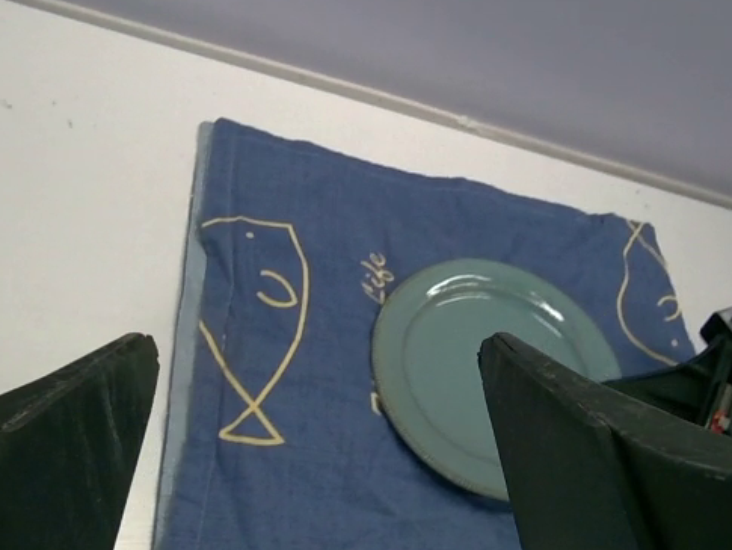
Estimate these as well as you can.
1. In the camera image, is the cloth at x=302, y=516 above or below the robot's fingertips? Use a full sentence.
The cloth at x=302, y=516 appears below the robot's fingertips in the camera image.
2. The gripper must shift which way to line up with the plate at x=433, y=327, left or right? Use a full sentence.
In the photo, the plate at x=433, y=327 is found to the right of the gripper.
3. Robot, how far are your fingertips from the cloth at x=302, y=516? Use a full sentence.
The separation between the fingertips and the cloth at x=302, y=516 measures 28 cm.
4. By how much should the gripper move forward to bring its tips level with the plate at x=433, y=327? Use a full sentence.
Depth-wise, along the approach, the plate at x=433, y=327 lies in front of the fingers by 21 cm.
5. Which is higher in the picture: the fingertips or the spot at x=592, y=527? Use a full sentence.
The fingertips are higher in the picture.
